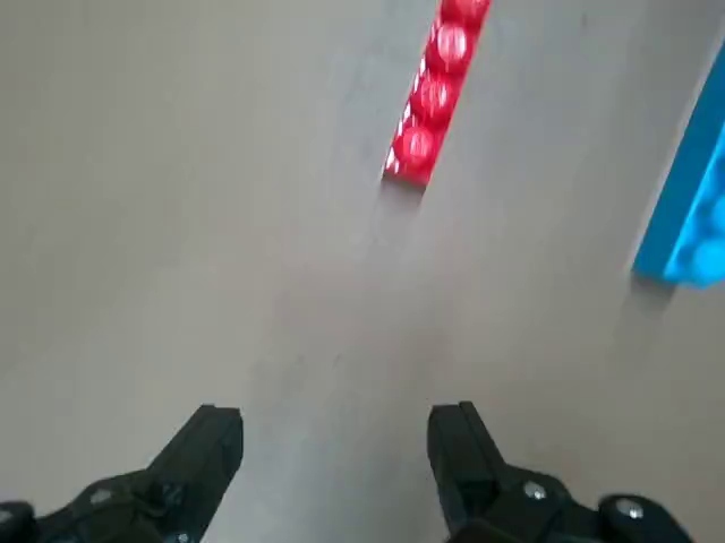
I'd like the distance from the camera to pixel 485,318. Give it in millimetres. 329 millimeters.
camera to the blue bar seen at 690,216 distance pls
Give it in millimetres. 285 millimeters.
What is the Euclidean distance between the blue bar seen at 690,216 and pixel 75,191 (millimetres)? 429 millimeters.
